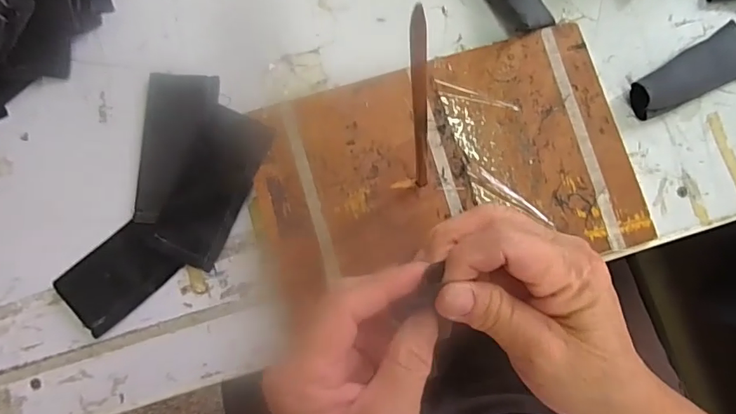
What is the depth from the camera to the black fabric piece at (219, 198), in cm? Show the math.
Edges: (248, 115), (176, 259)
True size across the line of sight ≈ 12.1 cm
Size in pixels = √((248 − 176)² + (259 − 115)²) = 161 px
Focal length ≈ 480 px
Distance = focal length × true size ÷ size in pixels = 480 × 12.1 ÷ 161 = 36.1 cm
